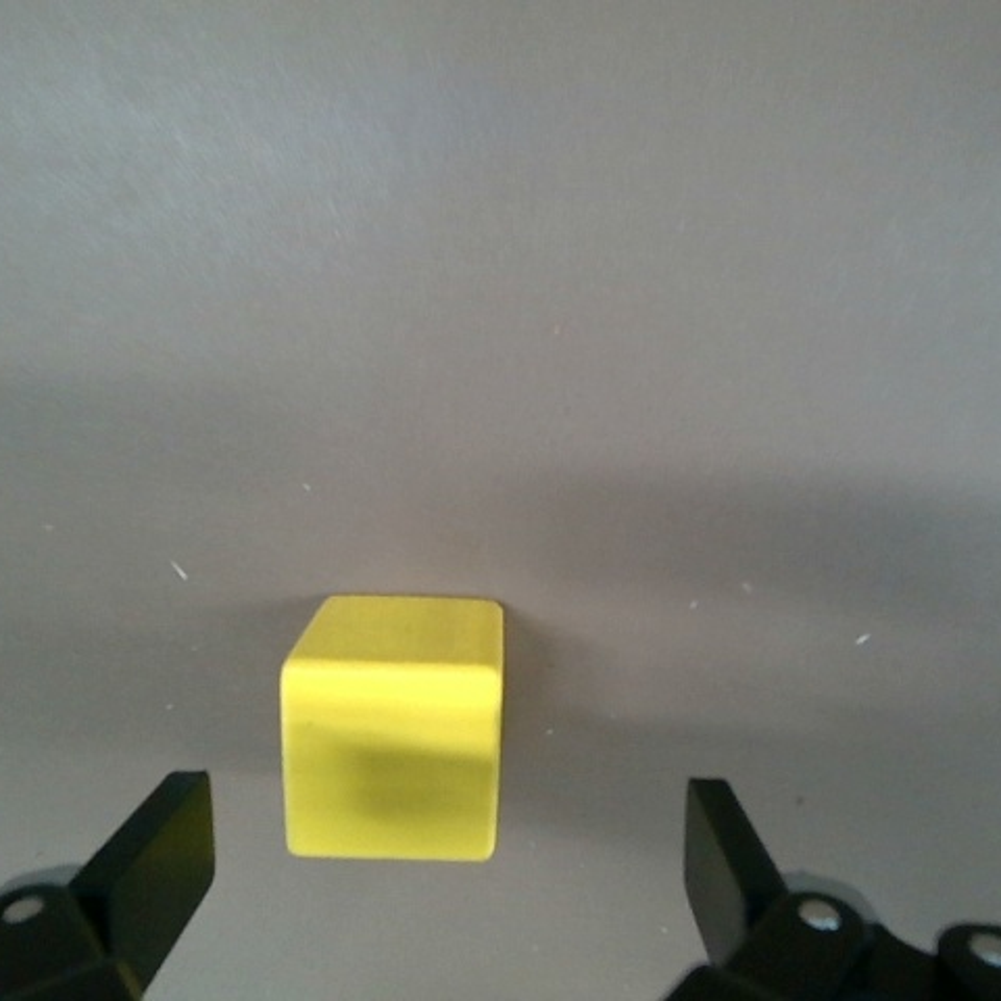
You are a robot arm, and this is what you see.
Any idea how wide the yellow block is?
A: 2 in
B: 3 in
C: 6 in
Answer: A
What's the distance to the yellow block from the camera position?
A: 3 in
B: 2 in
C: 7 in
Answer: C
